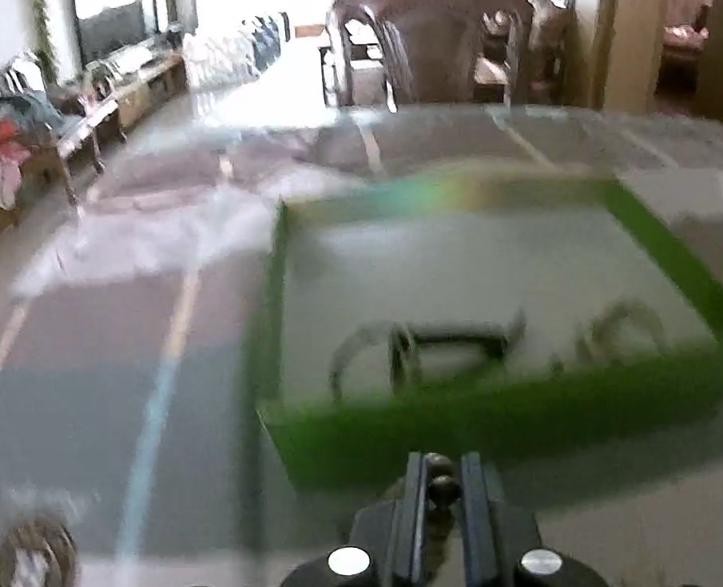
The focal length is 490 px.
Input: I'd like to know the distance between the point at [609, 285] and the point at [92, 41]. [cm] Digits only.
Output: 456.6
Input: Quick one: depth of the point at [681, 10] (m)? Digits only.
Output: 3.936
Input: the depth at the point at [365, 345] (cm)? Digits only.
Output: 32.9
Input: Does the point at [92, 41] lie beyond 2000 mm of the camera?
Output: yes
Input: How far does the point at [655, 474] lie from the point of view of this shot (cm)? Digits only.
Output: 23.0
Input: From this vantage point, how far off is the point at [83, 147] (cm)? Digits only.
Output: 294.6
